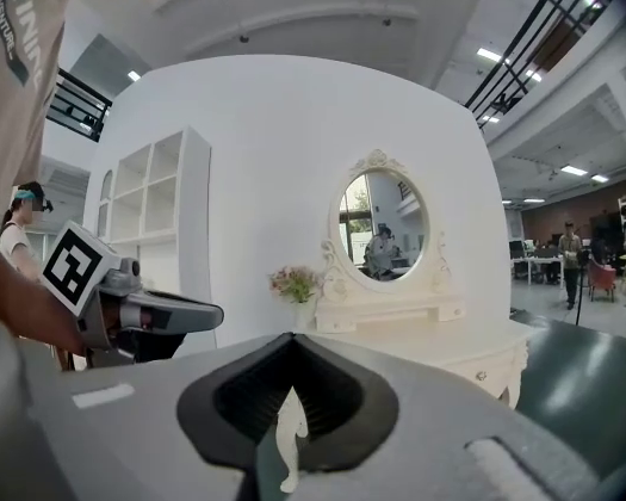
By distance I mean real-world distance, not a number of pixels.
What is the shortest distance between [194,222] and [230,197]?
0.235 metres

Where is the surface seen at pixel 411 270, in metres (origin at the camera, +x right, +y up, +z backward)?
(0.506, -0.099, -0.874)

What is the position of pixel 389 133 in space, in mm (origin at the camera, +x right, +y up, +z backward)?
(419, 625, -845)

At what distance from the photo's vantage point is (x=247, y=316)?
2.972 ft

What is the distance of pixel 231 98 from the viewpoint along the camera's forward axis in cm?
88.5

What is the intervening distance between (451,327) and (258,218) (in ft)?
3.442

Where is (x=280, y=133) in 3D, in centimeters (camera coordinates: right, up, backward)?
(-16.5, 64.5, -87.6)

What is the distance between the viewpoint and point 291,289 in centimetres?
77.3

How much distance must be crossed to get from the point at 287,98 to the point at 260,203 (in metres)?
0.664

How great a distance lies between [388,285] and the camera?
2.826 ft

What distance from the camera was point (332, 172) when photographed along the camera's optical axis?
86.6 cm

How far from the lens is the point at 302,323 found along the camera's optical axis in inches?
32.23

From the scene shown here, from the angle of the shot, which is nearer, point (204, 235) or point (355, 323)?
point (355, 323)

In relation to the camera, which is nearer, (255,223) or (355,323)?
(355,323)

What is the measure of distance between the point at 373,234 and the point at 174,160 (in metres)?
1.315

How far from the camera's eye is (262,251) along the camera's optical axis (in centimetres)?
89.5

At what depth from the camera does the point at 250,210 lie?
894 millimetres

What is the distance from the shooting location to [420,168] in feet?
2.765

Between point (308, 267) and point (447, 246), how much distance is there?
742mm

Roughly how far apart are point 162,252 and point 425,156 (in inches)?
67.25
